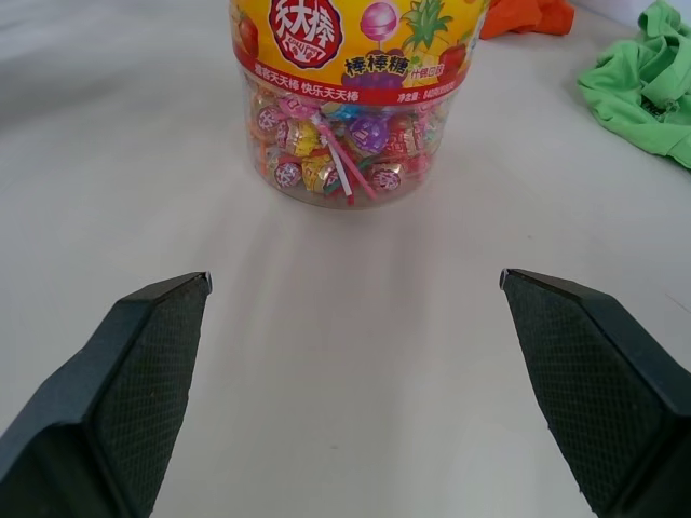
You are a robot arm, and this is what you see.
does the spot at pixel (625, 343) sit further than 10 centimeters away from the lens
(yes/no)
no
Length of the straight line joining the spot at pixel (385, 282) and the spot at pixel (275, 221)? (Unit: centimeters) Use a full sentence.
The direct distance between the spot at pixel (385, 282) and the spot at pixel (275, 221) works out to 8.2 centimeters.
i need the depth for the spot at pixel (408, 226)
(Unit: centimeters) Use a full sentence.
The estimated depth of the spot at pixel (408, 226) from the camera is 28.2 centimeters.
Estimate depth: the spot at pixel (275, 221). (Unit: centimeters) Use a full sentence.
In camera coordinates, the spot at pixel (275, 221) has a depth of 27.5 centimeters.
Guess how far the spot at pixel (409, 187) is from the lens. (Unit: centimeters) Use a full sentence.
In this image, the depth of the spot at pixel (409, 187) is roughly 29.9 centimeters.
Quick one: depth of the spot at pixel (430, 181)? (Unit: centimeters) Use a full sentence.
From the lens, the spot at pixel (430, 181) is about 31.5 centimeters away.
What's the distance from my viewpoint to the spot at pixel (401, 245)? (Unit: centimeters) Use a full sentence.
The range from the camera to the spot at pixel (401, 245) is 26.9 centimeters.
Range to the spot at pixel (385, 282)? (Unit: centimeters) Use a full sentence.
The camera is separated from the spot at pixel (385, 282) by 24.7 centimeters.
